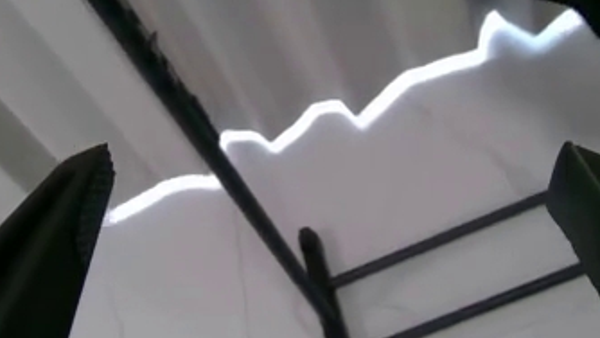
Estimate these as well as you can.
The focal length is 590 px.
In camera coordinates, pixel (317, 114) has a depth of 118.8 centimetres.
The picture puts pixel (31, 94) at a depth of 105.4 centimetres.
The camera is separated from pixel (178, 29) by 103.0 centimetres.
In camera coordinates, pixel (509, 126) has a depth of 105.2 centimetres.
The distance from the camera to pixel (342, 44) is 108.1 centimetres.
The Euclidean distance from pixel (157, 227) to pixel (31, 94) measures 34.2 centimetres.
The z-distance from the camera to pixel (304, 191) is 111.1 centimetres.
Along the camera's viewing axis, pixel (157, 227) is 115.5 centimetres out.
